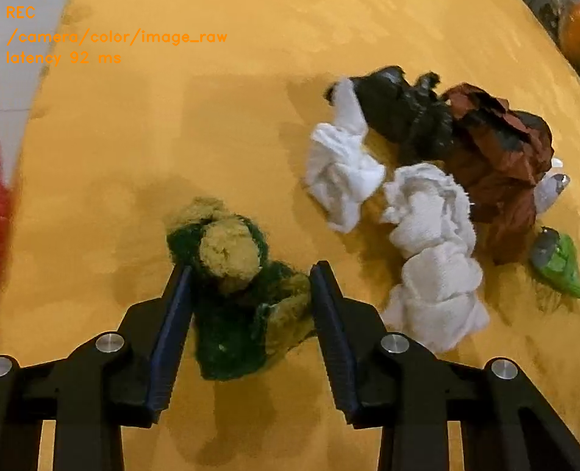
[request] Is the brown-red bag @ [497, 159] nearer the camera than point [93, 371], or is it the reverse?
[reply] point [93, 371]
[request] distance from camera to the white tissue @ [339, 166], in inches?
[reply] 7.0
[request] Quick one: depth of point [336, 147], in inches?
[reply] 7.0
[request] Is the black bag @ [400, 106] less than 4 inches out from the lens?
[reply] No.
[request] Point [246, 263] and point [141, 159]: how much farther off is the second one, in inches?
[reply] 2.9
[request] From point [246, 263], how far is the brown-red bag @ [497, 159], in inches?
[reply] 5.5
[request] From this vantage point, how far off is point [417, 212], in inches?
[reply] 6.8
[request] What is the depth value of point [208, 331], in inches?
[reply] 4.7
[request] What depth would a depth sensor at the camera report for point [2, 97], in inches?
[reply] 23.7
